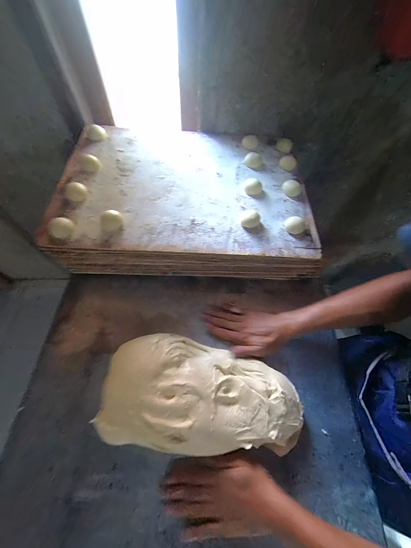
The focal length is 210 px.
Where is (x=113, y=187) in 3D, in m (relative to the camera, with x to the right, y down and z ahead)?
(-0.230, -0.217, 0.529)

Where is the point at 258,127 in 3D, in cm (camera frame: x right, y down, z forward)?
(16.2, -45.0, 65.0)

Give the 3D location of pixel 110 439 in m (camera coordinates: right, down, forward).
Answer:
(-0.159, 0.276, 0.353)

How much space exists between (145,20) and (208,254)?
0.69m

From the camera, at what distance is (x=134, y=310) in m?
0.48

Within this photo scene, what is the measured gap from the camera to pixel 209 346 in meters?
0.44

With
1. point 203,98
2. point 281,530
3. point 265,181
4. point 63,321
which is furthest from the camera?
point 203,98

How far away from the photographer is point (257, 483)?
1.071 feet

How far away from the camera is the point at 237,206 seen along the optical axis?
0.52 m

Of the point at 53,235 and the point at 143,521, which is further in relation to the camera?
the point at 53,235

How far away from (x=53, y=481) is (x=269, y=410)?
0.37m

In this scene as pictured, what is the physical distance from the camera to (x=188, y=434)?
13.33 inches

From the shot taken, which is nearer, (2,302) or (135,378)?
(135,378)

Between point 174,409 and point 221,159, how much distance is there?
611 mm

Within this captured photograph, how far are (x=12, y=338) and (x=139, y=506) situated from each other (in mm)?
1466

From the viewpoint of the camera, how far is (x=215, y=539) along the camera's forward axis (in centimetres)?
31.8

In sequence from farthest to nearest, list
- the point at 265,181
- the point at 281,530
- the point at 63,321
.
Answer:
the point at 265,181 > the point at 63,321 > the point at 281,530

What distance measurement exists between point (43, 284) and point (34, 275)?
84 millimetres

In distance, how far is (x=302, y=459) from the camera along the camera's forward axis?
38.0 cm

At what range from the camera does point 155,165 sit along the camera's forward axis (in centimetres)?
57.3

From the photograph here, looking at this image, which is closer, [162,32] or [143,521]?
[143,521]

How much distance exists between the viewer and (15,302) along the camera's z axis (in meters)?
1.38

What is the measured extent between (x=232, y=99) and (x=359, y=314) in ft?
2.04
